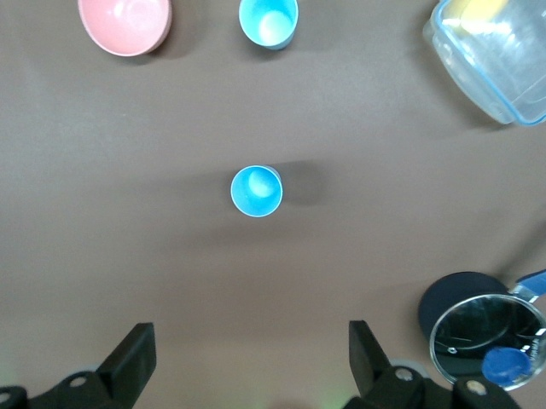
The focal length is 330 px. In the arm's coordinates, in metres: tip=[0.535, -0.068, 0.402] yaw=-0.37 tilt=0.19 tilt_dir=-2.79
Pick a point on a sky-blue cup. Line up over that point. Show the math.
Sky-blue cup: at (256, 191)
Where the gripper would land: (301, 182)
Gap right in the picture ≈ -0.077 m
Gap up in the picture ≈ -0.015 m
Picture right, in the arm's axes = (cos(yaw), sin(yaw)) = (cos(-0.37), sin(-0.37)) = (0.932, -0.362)
Picture up, in the arm's axes = (-sin(yaw), cos(yaw)) = (0.362, 0.932)
Move = gap right × picture right + gap up × picture up = -0.077 × (0.932, -0.362) + (-0.015) × (0.362, 0.932) = (-0.077, 0.014) m
New position = tip + move = (0.535, -0.068) + (-0.077, 0.014) = (0.458, -0.054) m
Distance to move = √((-0.077)² + 0.014²) = 0.078 m
Already lined up (within 0.02 m)? 0.078 ≥ 0.02, so no
